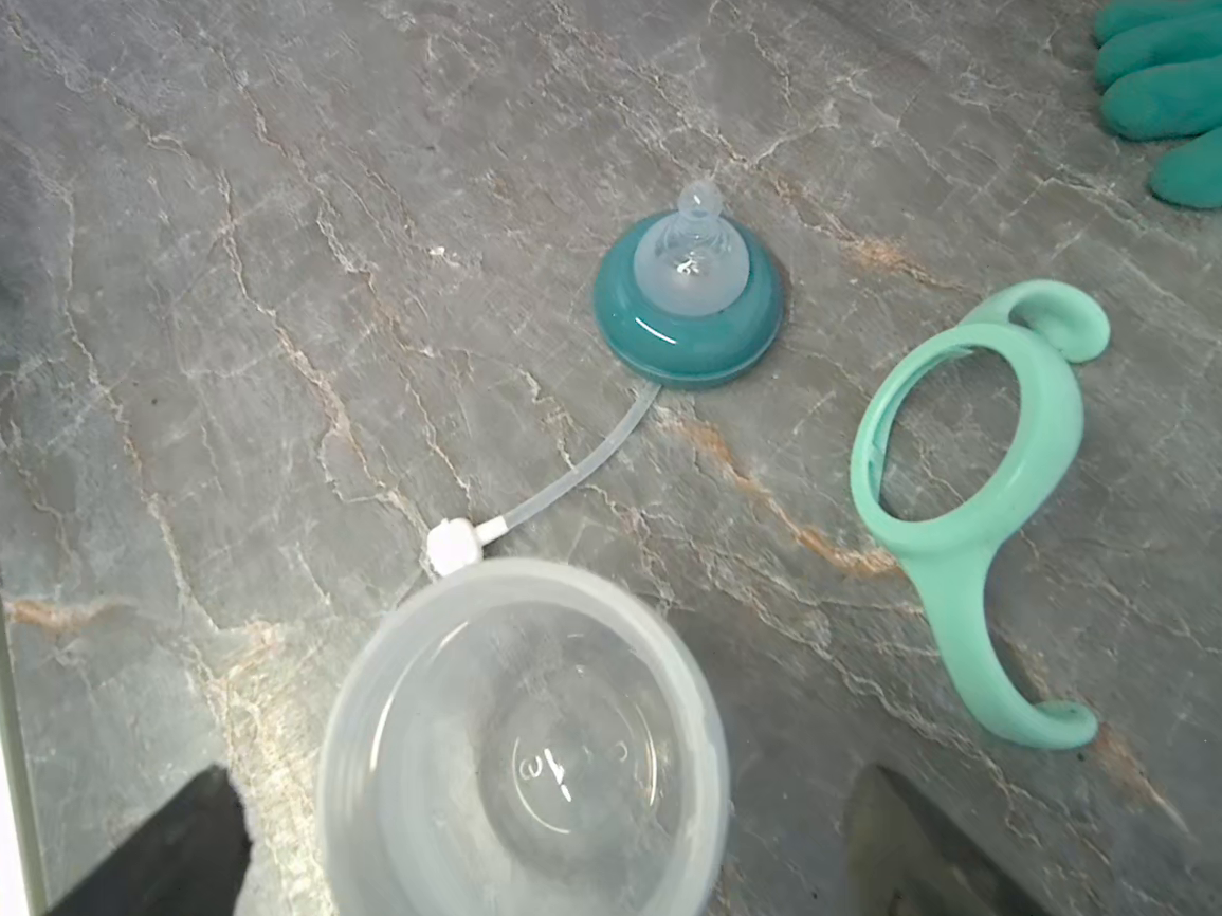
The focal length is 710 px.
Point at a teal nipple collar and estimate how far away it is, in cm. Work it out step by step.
Location: (686, 294)
Endpoints: (632, 228), (745, 370)
Apparent span = √((745 - 632)² + (370 - 228)²) = 181 px
True span ≈ 6.1 cm
Distance = focal length · true span / apparent span = 710 · 6.1 / 181 = 23.9 cm
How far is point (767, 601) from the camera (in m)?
0.228
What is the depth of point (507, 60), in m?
0.332
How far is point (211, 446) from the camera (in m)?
0.267
